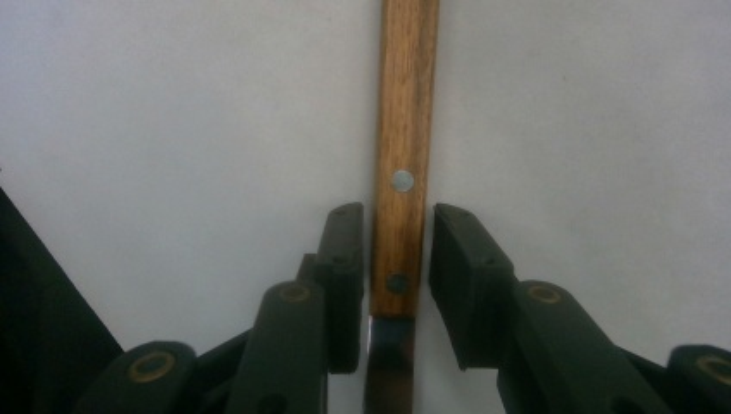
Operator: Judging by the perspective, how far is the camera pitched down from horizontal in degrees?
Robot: 89
